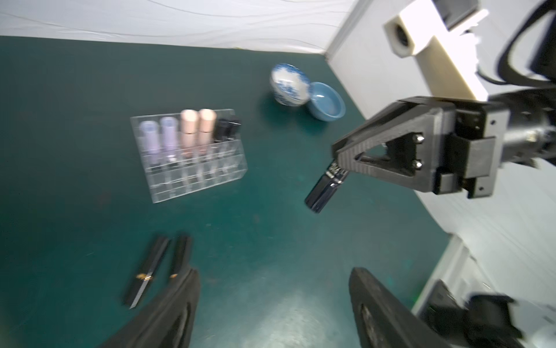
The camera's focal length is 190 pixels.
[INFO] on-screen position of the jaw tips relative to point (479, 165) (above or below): Below.
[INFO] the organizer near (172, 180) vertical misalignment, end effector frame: 2.7 inches down.
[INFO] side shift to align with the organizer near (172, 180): 6.4 inches left.
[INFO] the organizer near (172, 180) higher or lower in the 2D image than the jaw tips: Higher.
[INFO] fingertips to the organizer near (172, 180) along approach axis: 8.2 inches.
